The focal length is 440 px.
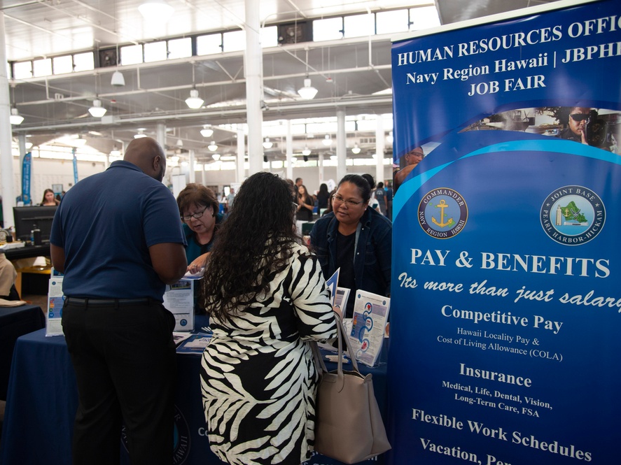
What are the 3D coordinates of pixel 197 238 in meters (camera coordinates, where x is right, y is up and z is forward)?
(-0.69, -0.04, 2.62)

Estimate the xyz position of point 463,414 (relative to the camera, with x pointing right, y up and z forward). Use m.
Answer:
(0.59, -0.70, 1.70)

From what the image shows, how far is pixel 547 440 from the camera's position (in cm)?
157

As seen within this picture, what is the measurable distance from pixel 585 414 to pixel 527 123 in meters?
1.02

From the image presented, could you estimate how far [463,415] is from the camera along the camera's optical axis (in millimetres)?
1700

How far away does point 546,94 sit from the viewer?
152cm

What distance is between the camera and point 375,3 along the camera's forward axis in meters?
9.26

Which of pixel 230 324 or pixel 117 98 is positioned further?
pixel 117 98

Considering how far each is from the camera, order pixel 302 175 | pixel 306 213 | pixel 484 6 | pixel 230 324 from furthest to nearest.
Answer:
pixel 302 175
pixel 306 213
pixel 484 6
pixel 230 324

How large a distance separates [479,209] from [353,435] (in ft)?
3.02

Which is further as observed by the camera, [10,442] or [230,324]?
[10,442]

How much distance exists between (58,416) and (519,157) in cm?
228

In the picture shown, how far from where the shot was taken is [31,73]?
1299 cm

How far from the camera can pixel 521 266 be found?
1.59 m

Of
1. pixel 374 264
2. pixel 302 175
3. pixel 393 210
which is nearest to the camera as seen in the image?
pixel 393 210

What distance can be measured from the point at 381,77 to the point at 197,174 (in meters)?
24.8

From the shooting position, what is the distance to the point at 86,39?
1118 cm

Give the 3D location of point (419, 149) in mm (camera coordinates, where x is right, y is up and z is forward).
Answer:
(429, 327, 1738)

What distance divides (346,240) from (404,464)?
44.0 inches

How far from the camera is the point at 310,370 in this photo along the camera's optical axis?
1.51m

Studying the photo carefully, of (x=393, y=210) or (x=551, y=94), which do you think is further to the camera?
(x=393, y=210)

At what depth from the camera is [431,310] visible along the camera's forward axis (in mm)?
1746

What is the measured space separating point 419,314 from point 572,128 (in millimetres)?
859
